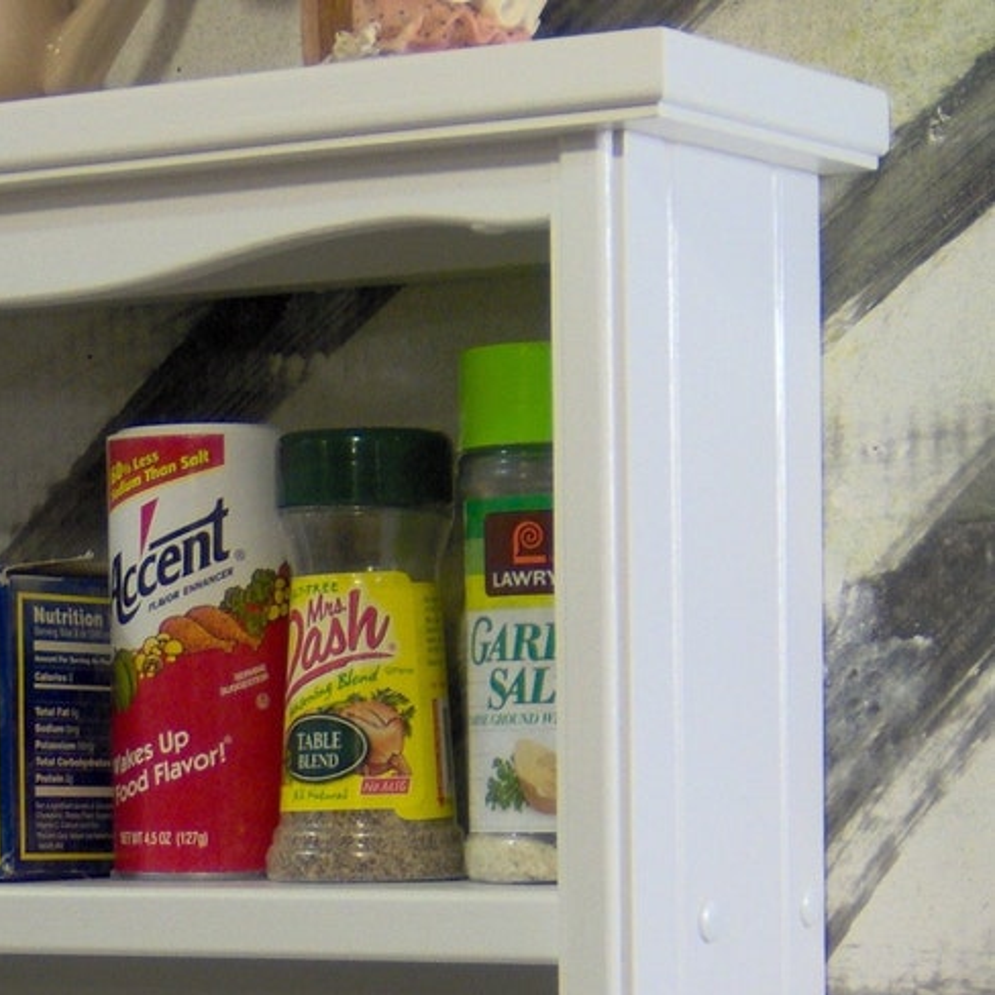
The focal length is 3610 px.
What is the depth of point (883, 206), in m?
0.999
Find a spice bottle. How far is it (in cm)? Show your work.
Position in the image: (508, 612)
Opposite edges: (504, 343), (512, 877)
Span in the image = √((512 − 504)² + (877 − 343)²) = 534 px
Physical span ≈ 14.0 cm
Depth = focal length × physical span ÷ span in the image = 3610 × 14.0 ÷ 534 = 94.6 cm
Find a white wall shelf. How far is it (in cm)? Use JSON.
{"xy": [639, 612], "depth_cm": 88.4}
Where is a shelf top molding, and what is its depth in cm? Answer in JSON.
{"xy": [176, 141], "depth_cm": 91.8}
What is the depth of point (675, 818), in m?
0.900
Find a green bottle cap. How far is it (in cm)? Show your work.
Position in the image: (365, 467)
Opposite edges: (280, 467), (453, 467)
Span in the image = 453 − 280 = 173 px
Physical span ≈ 4.7 cm
Depth = focal length × physical span ÷ span in the image = 3610 × 4.7 ÷ 173 = 98.1 cm
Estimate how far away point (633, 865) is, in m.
0.883
